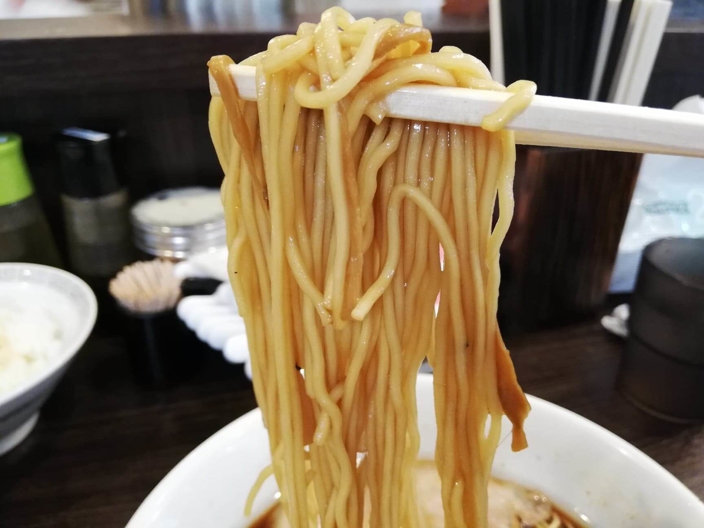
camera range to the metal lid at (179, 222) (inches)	28
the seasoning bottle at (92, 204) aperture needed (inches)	2
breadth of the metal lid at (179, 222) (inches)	3
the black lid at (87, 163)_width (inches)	2
